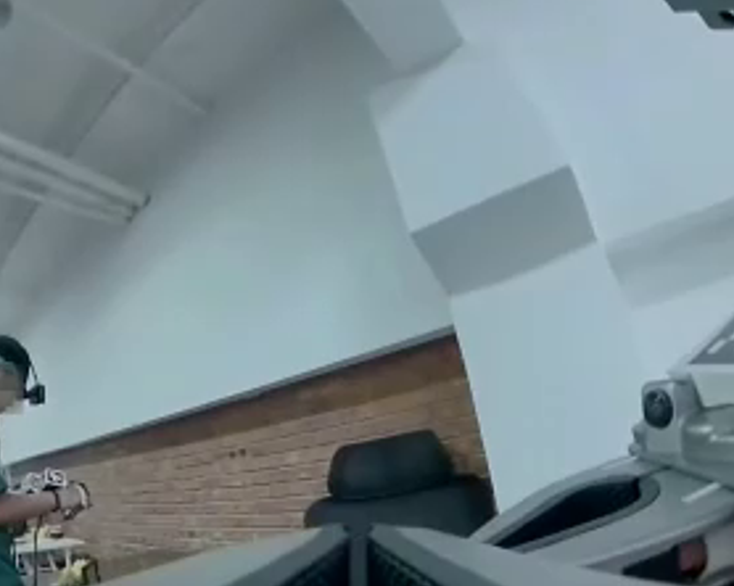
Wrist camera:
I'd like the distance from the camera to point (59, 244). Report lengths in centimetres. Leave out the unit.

285.4

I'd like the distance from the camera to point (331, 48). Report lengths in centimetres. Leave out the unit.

175.2

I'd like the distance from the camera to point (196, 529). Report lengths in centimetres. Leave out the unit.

165.0

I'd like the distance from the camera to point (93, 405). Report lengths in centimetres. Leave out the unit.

216.7

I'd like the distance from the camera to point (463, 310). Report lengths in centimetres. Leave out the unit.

107.2

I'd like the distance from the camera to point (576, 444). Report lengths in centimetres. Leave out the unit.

84.0

